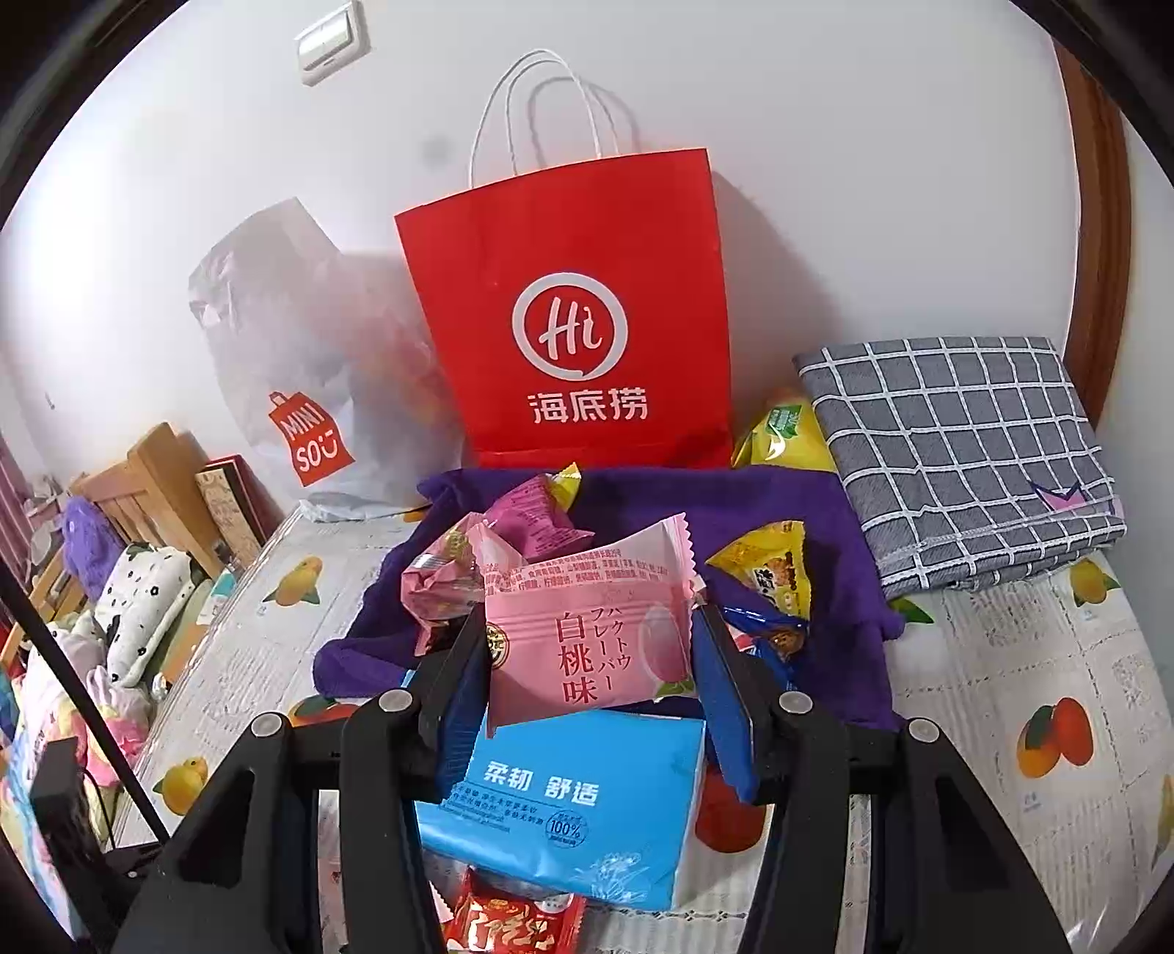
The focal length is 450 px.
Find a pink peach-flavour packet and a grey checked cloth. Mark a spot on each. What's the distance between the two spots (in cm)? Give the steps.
Pink peach-flavour packet: at (593, 627), depth ~ 10.6 cm
Grey checked cloth: at (963, 445), depth ~ 29.0 cm
Gap in the image plane ~ 32.3 cm
Depth gap = 29.0 - 10.6 = 18.4 cm
Distance = sqrt(gap in the image plane**2 + depth gap**2) = sqrt(32.3**2 + 18.4**2) = 37.2 cm
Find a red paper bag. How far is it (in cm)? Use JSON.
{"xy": [572, 289], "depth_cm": 28.6}
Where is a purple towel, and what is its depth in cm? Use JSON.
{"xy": [841, 664], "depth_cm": 21.6}
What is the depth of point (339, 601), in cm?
34.5
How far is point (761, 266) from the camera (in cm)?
35.1
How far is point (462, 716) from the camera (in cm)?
7.9
